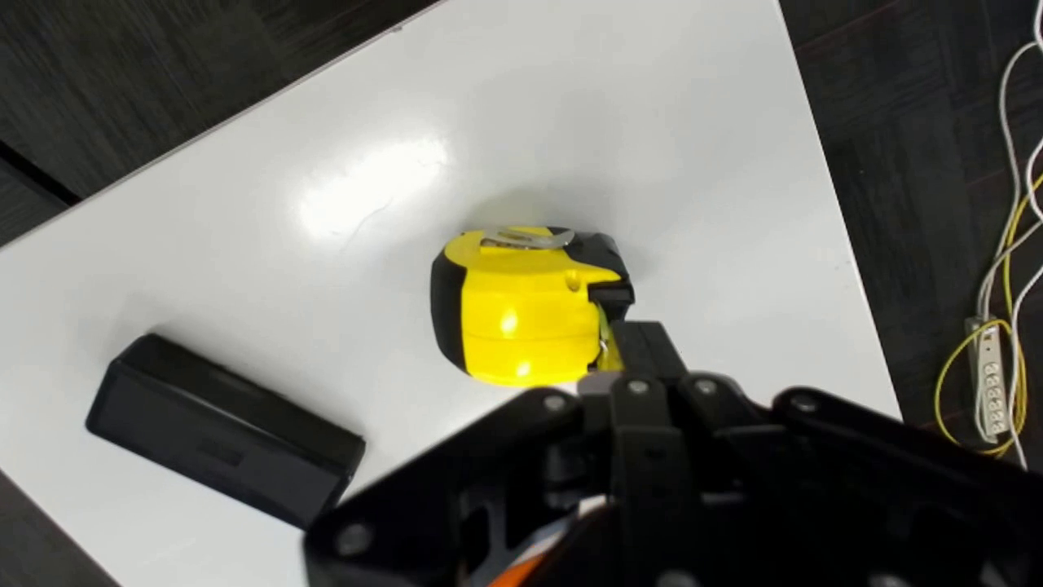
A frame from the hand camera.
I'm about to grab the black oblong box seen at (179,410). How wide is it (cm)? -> 5.3
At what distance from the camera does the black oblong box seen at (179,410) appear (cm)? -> 27.8
